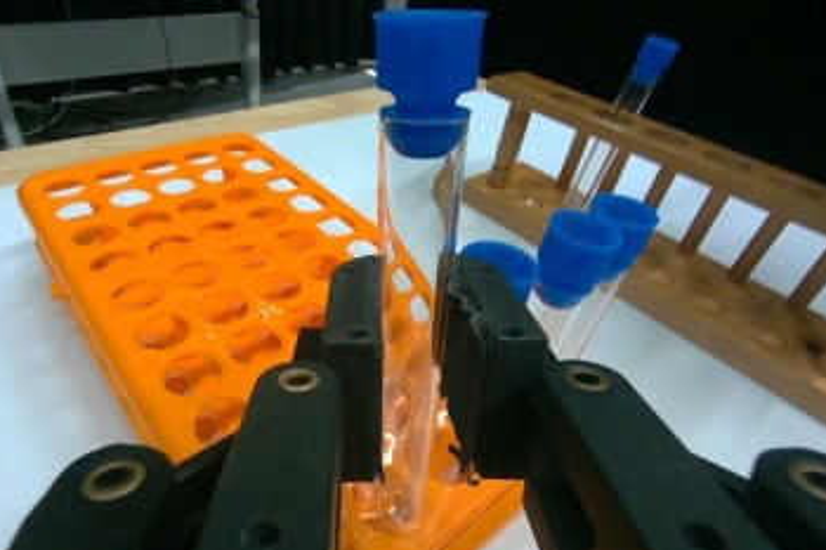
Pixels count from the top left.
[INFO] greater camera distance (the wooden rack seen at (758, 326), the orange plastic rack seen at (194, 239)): the wooden rack
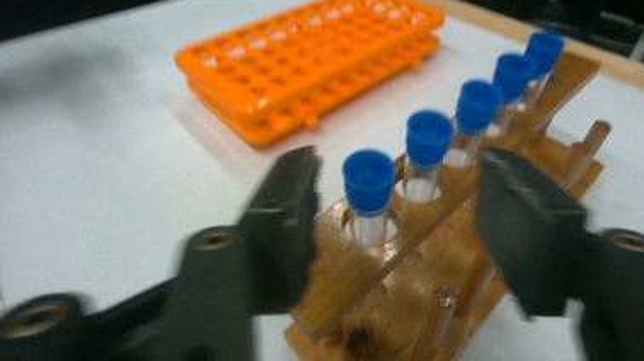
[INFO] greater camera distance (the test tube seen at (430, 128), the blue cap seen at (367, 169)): the test tube
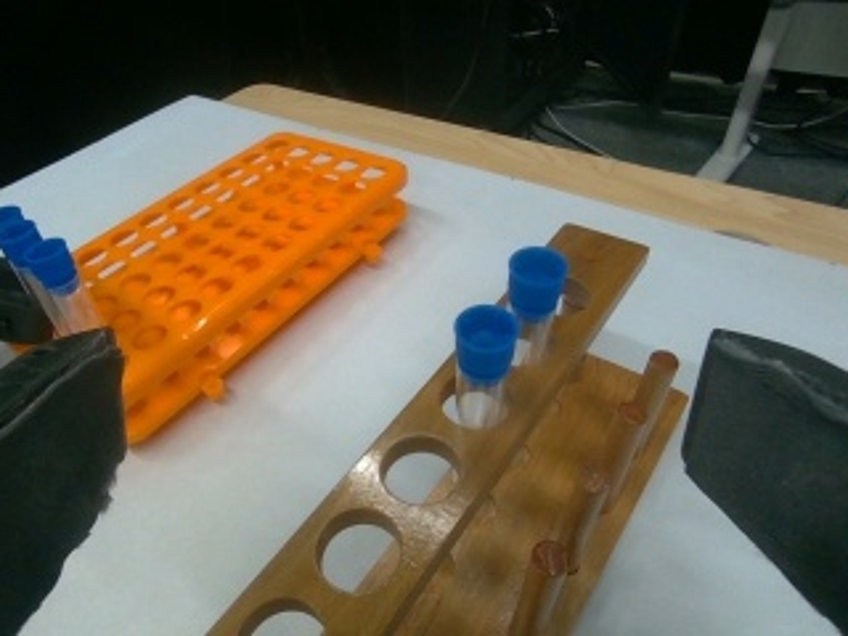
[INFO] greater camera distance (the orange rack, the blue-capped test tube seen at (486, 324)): the orange rack
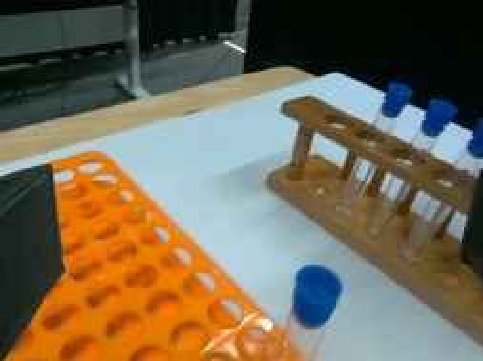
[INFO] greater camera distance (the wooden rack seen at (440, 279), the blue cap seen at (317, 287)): the wooden rack
